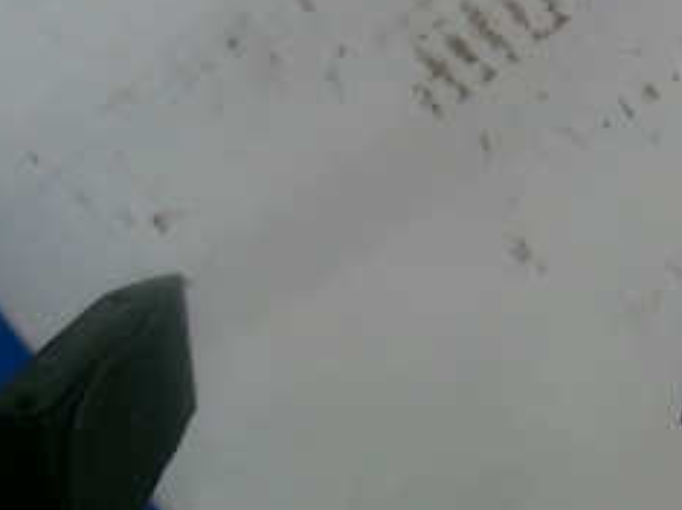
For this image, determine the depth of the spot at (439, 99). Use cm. 23.9 centimeters
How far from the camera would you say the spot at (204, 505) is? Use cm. 27.4 centimeters
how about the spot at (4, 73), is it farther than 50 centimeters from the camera No
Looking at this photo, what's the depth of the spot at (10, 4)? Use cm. 25.4 centimeters
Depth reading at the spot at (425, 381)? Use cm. 25.4 centimeters
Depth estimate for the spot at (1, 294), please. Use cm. 27.1 centimeters
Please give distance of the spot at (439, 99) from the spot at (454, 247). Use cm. 5.7 centimeters
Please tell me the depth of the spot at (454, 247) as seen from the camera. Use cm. 24.5 centimeters
